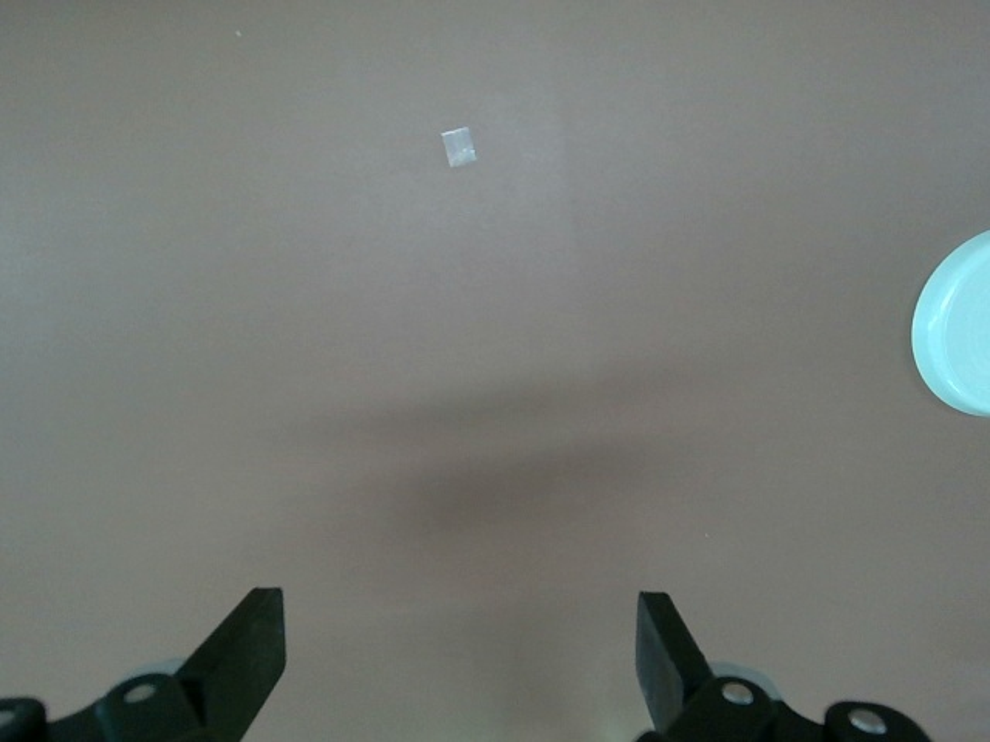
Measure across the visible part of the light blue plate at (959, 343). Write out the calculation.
Real span ≈ 14.4 cm
Edges: (950, 254), (950, 405)
Span in pixels = 405 - 254 = 151 px
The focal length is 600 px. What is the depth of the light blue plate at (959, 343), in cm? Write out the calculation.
Depth = focal length * real span / span in pixels = 600 * 14.4 / 151 = 57.2 cm
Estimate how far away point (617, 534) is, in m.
0.599
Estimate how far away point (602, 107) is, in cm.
52.2
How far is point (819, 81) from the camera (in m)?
0.517
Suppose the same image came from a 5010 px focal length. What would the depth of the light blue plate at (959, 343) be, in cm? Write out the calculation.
Depth = focal length * real span / span in pixels = 5010 * 14.4 / 151 = 477.8 cm
